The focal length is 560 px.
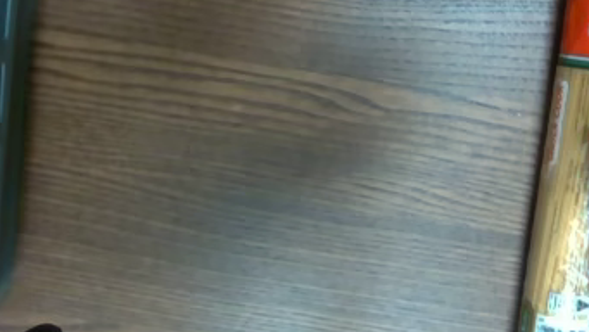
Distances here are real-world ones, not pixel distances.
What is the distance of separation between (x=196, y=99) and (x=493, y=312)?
20.4cm

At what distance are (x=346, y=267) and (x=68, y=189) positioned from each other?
6.19 inches

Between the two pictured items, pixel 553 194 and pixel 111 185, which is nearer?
pixel 553 194

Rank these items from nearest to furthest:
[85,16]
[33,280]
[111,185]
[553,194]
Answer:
[553,194] < [85,16] < [111,185] < [33,280]

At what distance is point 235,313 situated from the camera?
331 millimetres

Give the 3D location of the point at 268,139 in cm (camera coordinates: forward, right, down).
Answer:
(29.9, -1.3, -1.4)

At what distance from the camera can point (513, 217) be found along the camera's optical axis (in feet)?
0.971

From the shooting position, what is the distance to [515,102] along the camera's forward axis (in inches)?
10.96

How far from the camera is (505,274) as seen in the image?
306 millimetres

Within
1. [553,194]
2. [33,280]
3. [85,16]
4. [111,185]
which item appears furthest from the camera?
[33,280]

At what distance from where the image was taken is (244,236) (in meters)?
0.316

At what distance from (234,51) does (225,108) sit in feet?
0.098

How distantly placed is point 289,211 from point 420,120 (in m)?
0.087

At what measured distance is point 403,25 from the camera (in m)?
0.274

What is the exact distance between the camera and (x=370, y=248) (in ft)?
1.018

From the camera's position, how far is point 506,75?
0.275 m

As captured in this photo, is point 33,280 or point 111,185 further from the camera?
point 33,280

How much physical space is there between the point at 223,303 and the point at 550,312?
18.1 cm

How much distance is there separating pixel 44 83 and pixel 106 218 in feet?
0.255

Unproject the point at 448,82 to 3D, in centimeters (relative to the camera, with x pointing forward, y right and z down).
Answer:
(28.0, 7.9, -4.3)

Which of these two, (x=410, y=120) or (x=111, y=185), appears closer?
(x=410, y=120)

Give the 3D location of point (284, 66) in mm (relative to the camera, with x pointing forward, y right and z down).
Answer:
(287, -4, -50)

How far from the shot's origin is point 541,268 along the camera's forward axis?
0.282 metres
